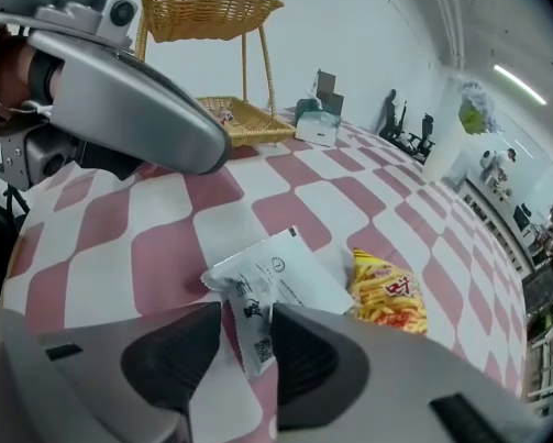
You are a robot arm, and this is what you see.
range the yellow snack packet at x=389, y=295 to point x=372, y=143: 51.6 cm.
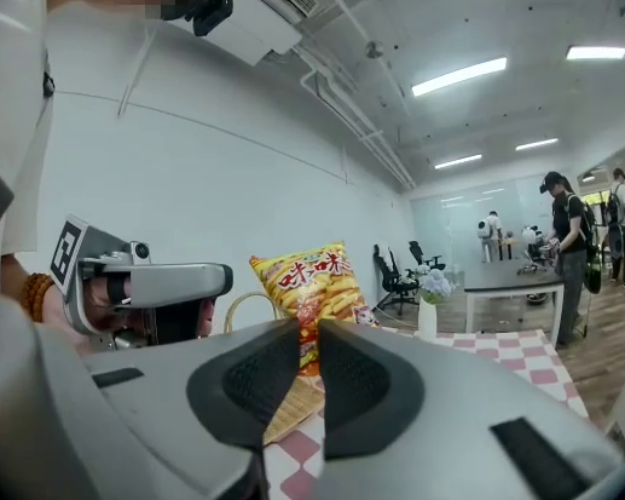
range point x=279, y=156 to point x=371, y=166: 243.3 cm.
